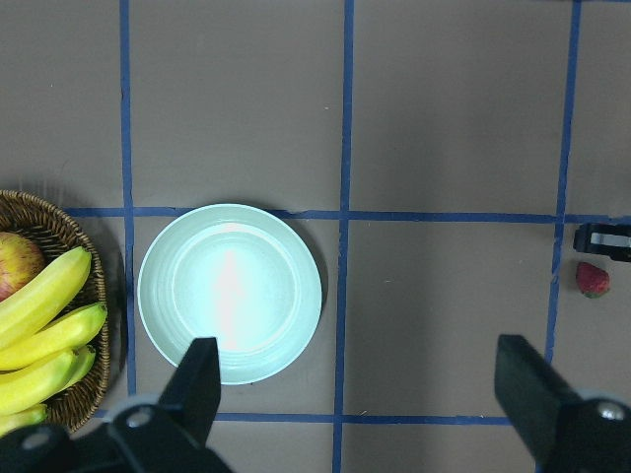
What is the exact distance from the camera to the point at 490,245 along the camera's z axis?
514 millimetres

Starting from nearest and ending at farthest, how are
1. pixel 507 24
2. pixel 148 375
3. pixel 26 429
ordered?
pixel 26 429
pixel 507 24
pixel 148 375

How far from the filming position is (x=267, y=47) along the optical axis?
49.4 centimetres

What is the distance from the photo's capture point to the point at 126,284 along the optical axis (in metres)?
0.521

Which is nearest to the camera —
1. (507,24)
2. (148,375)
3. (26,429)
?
(26,429)

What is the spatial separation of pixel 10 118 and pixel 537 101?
57.5 cm

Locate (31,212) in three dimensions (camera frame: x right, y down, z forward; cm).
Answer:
(-31.2, -2.5, 49.1)

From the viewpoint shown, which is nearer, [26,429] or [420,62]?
[26,429]

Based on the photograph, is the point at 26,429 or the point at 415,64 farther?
the point at 415,64

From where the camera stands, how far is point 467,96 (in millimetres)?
498

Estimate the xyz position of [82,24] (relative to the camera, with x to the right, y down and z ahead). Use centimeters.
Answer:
(-25.8, -22.7, 49.2)

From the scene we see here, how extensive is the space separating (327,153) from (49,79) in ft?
1.023

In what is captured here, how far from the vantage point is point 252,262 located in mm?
512

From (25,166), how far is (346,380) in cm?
43.3

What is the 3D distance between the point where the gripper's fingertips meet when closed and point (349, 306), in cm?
36.6

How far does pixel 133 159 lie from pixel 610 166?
1.722 feet

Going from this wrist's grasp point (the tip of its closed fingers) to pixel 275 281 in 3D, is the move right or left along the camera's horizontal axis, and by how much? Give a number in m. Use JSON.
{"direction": "left", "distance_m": 0.065}

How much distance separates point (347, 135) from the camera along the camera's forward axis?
1.650 feet

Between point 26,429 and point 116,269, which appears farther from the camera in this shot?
point 116,269

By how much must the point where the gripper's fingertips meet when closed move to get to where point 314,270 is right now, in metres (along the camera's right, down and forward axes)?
(-0.022, -0.001, 0.339)

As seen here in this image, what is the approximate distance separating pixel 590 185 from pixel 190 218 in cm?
43.8

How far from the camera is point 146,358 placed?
53.0 centimetres

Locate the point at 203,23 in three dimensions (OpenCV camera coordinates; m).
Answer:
(-0.128, -0.227, 0.491)

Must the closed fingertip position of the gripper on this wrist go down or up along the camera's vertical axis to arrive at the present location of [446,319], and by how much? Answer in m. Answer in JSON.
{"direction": "down", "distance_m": 0.057}

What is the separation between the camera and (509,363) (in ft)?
0.441

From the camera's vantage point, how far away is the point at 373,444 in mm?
539

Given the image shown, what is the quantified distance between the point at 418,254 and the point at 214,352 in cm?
40.3
